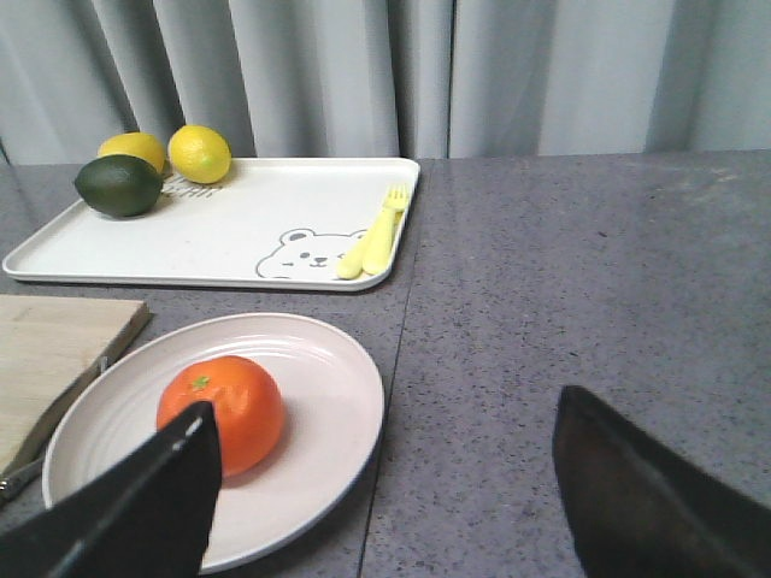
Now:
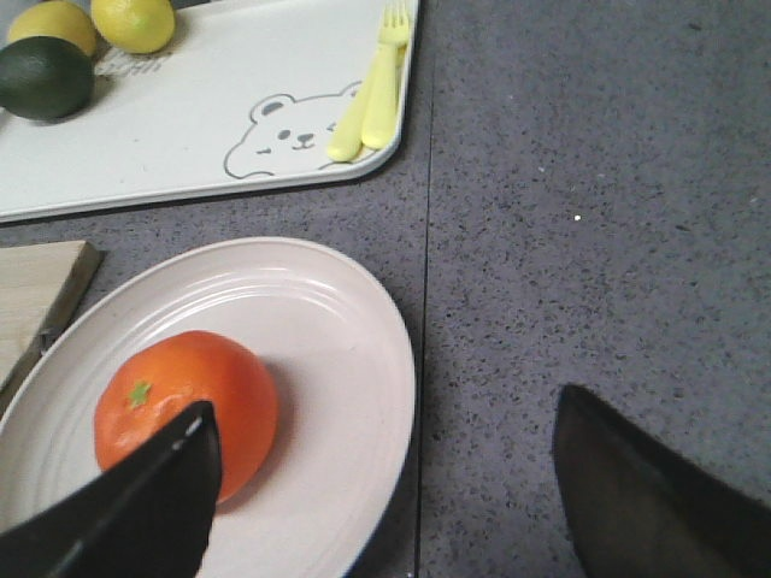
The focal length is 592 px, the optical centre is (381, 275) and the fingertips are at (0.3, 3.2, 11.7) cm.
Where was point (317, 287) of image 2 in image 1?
[318, 353]
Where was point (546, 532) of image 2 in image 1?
[457, 521]
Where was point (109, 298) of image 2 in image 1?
[161, 338]
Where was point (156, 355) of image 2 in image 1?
[213, 363]
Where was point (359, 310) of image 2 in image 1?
[348, 371]
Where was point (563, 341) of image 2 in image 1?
[485, 411]
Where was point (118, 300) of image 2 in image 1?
[168, 341]
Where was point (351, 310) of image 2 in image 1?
[341, 371]
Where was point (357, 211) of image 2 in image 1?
[352, 313]
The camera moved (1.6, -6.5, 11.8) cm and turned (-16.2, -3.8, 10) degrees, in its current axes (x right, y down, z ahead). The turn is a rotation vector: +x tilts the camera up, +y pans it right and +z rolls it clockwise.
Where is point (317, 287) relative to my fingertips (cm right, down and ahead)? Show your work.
Same point in image 1: (318, 353)
Lens distortion: small
Corrected for the turn = (318, 353) rotated by (16.2, 3.8, -10) degrees = (357, 192)
Shift in y = 192 - 287 = -95 px
Pixels from centre = 192 - 275 = -83 px
Depth = (focal length * move down - pixels from centre * move ahead) / shift = (592 * (-6.5) - (-83) * 11.8) / (-95) = (-3848 - (-979.4)) / (-95) = -2868.6 / (-95) = 30.2 cm
Right of the camera = (x - centre x) * depth / focal length = (317 - 381) * 30.2 / 592 = -3.3 cm
Down from the camera = (y - centre y) * depth / focal length = (287 - 275) * 30.2 / 592 = 0.6 cm
Offset = (right, down, depth) - fingertips = (-3.3, 0.6, 30.2) - (0.3, 3.2, 11.7) = (-3.6, -2.6, 18.5) cm
Is that point where the fingertips would close? no
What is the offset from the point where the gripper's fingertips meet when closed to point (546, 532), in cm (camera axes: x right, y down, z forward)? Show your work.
Same point in image 1: (457, 521)
Lens distortion: small
Corrected for the turn = (457, 521) rotated by (16.2, 3.8, -10) degrees = (516, 325)
Shift in y = 325 - 532 = -207 px
Pixels from centre = 325 - 275 = 50 px
Depth = (focal length * move down - pixels from centre * move ahead) / shift = (592 * (-6.5) - 50 * 11.8) / (-207) = (-3848 - 590) / (-207) = -4438 / (-207) = 21.4 cm
Right of the camera = (x - centre x) * depth / focal length = (546 - 381) * 21.4 / 592 = 6.0 cm
Down from the camera = (y - centre y) * depth / focal length = (532 - 275) * 21.4 / 592 = 9.3 cm
Offset = (right, down, depth) - fingertips = (6.0, 9.3, 21.4) - (0.3, 3.2, 11.7) = (5.7, 6.1, 9.7) cm
Is that point where the fingertips would close? no
